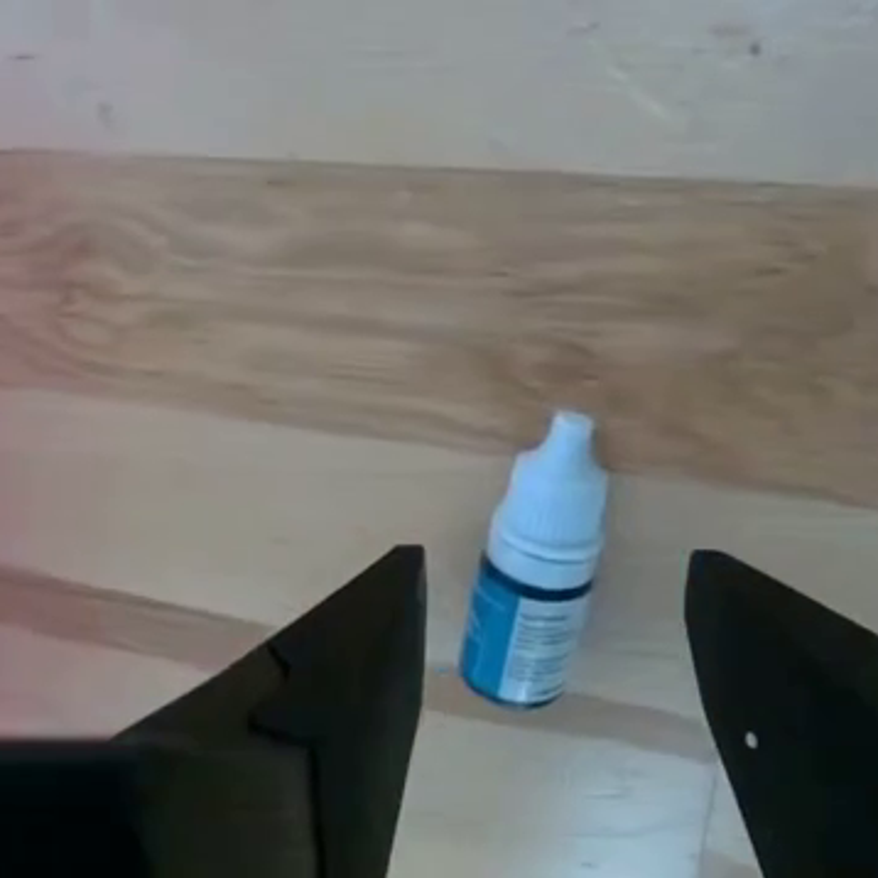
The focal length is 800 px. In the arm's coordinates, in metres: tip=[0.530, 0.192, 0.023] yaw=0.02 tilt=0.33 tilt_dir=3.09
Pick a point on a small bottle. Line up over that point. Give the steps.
Small bottle: pixel (545, 528)
Where the gripper would land: (586, 538)
Error right in the picture ≈ -0.006 m
Error up in the picture ≈ 0.001 m
Picture right, in the arm's axes = (cos(yaw), sin(yaw)) = (cos(0.02), sin(0.02)) = (1.000, 0.020)
Picture up, in the arm's axes = (-sin(yaw), cos(yaw)) = (-0.020, 1.000)
Move = error right · picture right + error up · picture up = -0.006 · (1.000, 0.020) + 0.001 · (-0.020, 1.000) = (-0.006, 0.001) m
New position = tip + move = (0.530, 0.192) + (-0.006, 0.001) = (0.524, 0.193) m
Length of the move = √((-0.006)² + 0.001²) = 0.006 m
Lined up already (within 0.02 m)? 0.006 < 0.02, so yes
